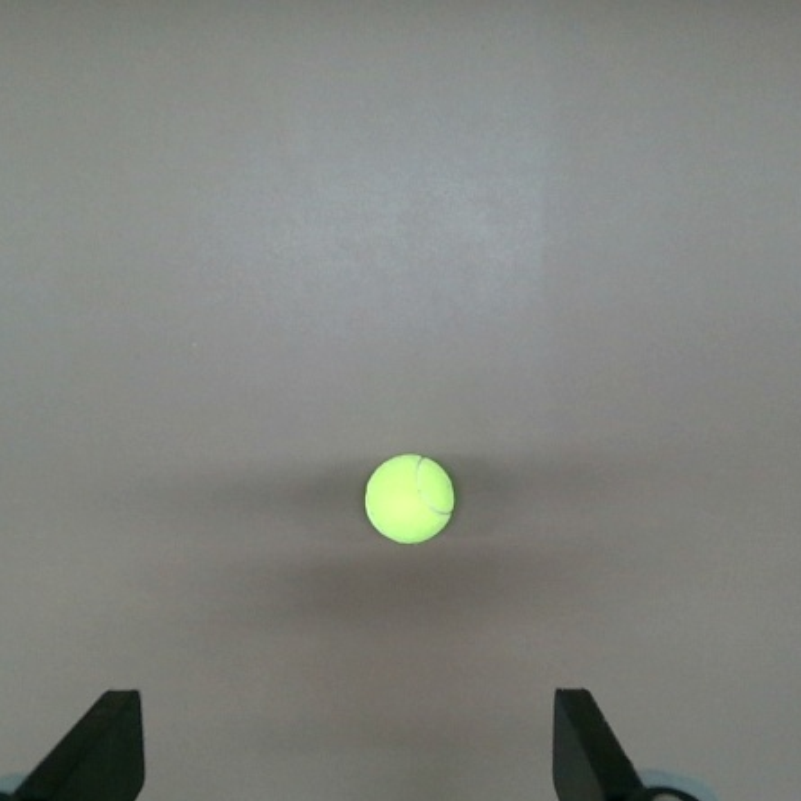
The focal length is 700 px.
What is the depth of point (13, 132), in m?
0.507
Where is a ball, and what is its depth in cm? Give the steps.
Location: (407, 501)
Endpoints: (364, 499), (454, 499)
Size in the image = 454 − 364 = 90 px
Real size ≈ 6.4 cm
Depth = focal length × real size ÷ size in the image = 700 × 6.4 ÷ 90 = 49.8 cm
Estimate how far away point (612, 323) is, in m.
0.524
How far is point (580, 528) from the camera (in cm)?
55.4
